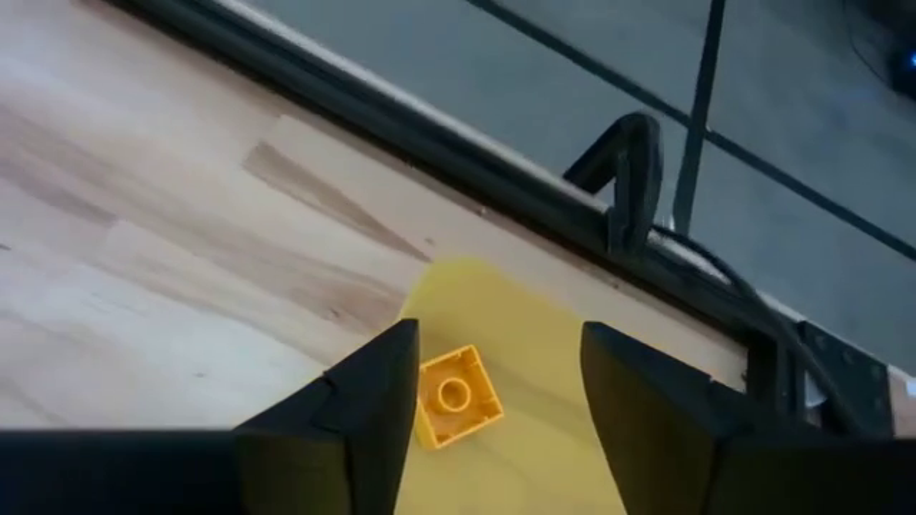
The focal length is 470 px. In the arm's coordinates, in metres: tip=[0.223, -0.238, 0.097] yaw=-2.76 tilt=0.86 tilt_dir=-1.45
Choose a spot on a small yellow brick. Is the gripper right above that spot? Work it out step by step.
Small yellow brick: at (455, 396)
Going straight down, the gripper lands at: (408, 409)
Offset right in the image ~ 0.016 m
Offset up in the image ~ 0.003 m
Image right, in the arm's axes = (cos(yaw), sin(yaw)) = (cos(-2.76), sin(-2.76)) = (-0.928, -0.372)
Image up, in the arm's axes = (-sin(yaw), cos(yaw)) = (0.372, -0.928)
Move = offset right * image right + offset up * image up = 0.016 * (-0.928, -0.372) + 0.003 * (0.372, -0.928) = (-0.014, -0.009) m
Target = tip + move = (0.223, -0.238) + (-0.014, -0.009) = (0.209, -0.247) m
Length of the move = sqrt((-0.014)**2 + (-0.009)**2) = 0.017 m
Lined up (within 0.02 m)? 0.017 < 0.02, so yes
